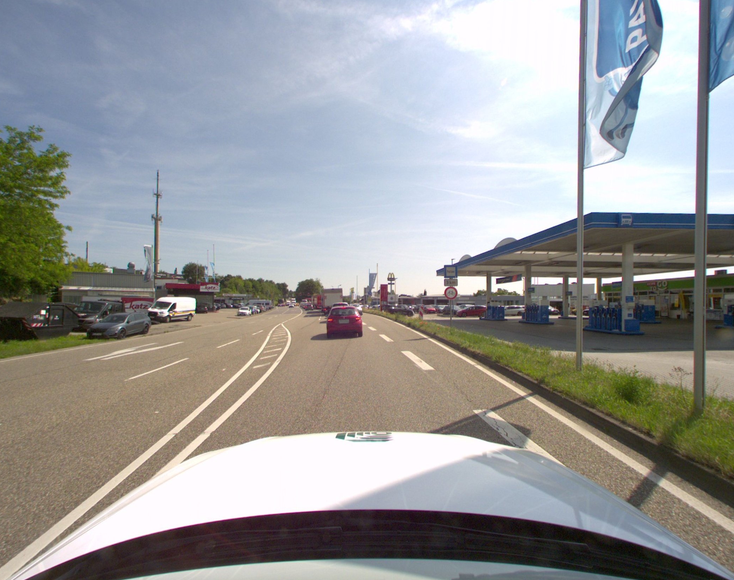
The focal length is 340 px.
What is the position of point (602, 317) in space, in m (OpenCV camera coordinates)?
(14.15, 1.65, 20.96)

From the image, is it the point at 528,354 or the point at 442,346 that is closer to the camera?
the point at 528,354

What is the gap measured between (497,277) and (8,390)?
3658 centimetres

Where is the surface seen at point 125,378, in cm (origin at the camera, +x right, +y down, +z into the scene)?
(-571, 206, 786)

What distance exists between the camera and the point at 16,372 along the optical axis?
933 cm

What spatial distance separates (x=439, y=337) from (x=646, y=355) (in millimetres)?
6788

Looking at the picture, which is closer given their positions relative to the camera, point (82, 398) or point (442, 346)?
point (82, 398)

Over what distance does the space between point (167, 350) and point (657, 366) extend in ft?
52.5

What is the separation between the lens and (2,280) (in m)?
25.0

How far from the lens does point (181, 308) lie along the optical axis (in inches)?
1368

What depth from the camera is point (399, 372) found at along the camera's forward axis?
291 inches

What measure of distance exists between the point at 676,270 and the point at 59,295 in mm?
63057

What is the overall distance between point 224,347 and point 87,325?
52.1 ft

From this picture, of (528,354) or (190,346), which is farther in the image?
(190,346)

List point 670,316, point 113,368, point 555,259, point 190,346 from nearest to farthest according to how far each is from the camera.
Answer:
point 113,368 → point 190,346 → point 555,259 → point 670,316

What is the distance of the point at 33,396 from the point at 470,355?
31.9 feet

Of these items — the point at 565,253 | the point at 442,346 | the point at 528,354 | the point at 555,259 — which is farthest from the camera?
the point at 555,259

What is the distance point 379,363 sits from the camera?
864 centimetres

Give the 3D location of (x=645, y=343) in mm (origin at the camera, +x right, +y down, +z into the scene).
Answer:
(11770, 2262, 14772)

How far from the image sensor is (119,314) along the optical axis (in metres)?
21.0

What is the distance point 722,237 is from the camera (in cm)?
1830

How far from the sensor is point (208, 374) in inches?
315

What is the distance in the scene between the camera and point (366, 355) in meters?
10.0
